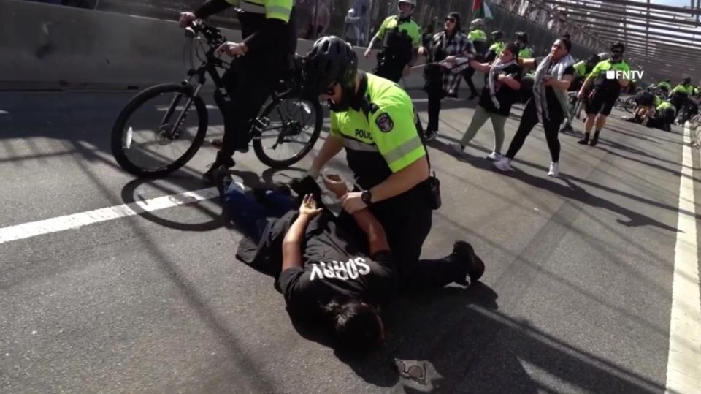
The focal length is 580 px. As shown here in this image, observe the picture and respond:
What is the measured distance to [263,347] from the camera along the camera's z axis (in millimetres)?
2854

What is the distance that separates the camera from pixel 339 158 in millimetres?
6457

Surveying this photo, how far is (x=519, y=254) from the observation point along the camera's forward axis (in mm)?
4695

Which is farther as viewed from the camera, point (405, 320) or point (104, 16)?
point (104, 16)

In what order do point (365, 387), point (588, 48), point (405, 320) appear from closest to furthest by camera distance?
point (365, 387) → point (405, 320) → point (588, 48)

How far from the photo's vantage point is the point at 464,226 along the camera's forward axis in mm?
5062

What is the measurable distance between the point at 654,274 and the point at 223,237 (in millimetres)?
3540

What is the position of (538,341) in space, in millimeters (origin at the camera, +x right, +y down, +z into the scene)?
(1102, 843, 3377)

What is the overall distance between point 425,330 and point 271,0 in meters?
2.66

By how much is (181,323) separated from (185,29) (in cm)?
246

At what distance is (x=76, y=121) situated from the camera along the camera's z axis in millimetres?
5863

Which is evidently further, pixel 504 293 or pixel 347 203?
pixel 504 293

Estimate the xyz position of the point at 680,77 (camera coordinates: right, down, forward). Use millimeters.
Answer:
(36161, -13026, 63031)

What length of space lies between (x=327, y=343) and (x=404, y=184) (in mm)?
924

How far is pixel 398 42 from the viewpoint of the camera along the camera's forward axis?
26.0 feet

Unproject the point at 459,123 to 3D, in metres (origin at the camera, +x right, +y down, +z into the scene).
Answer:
(2.06, -1.38, 10.85)

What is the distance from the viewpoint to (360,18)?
1402 cm

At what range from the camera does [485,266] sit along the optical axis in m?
4.23

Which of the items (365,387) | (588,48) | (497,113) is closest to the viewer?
(365,387)

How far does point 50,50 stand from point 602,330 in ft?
22.7

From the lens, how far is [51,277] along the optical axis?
3.06 m

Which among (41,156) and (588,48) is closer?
(41,156)

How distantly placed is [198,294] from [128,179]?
1.75 meters
